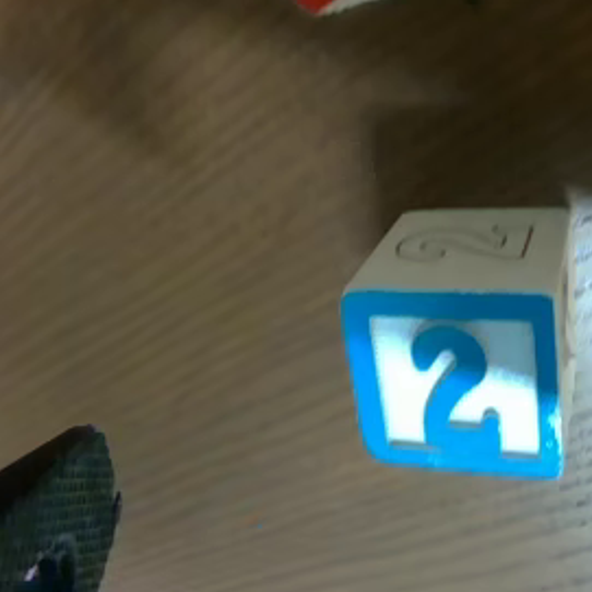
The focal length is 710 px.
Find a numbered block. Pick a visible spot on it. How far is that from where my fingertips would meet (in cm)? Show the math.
Where the fingertips would meet: at (394, 480), depth ≈ 9.5 cm
Numbered block: at (453, 311), depth ≈ 9.1 cm
Ahead = object depth - fingertip depth = 9.1 - 9.5 = -0.4 cm
Right of the fingertips ≈ 0.8 cm
Down from the fingertips ≈ -2.3 cm
Straight-line distance = sqrt(ahead^2 + right^2 + down^2) = sqrt((-0.4)^2 + 0.8^2 + (-2.3)^2) = 2.5 cm
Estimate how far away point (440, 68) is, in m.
0.11
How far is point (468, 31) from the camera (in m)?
0.11
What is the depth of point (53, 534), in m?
0.08
